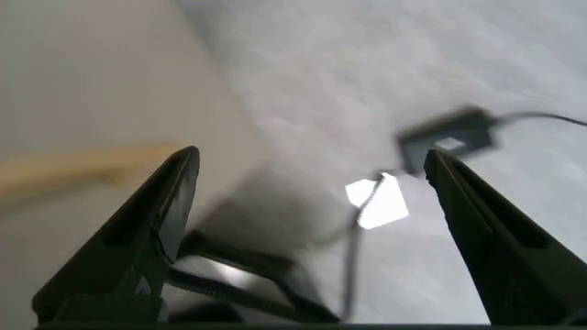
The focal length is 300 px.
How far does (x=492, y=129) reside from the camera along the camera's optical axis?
27.42 inches

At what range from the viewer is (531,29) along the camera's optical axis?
0.655 meters

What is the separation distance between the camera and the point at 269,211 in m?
0.762

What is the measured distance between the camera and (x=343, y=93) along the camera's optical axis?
70.3 centimetres

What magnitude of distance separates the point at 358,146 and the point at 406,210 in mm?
203

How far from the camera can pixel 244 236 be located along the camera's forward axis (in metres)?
0.775

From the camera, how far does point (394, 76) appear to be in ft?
2.280

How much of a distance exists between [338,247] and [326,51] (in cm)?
48.2

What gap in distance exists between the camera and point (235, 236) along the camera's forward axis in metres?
0.776

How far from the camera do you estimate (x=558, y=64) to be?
66.6 cm

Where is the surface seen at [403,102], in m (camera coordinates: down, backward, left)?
(-0.144, -0.699, -0.260)

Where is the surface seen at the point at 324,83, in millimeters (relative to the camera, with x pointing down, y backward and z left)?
(-187, -702, -76)

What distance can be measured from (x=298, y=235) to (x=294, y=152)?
0.215m

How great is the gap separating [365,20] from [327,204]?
0.439m

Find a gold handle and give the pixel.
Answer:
(74, 170)
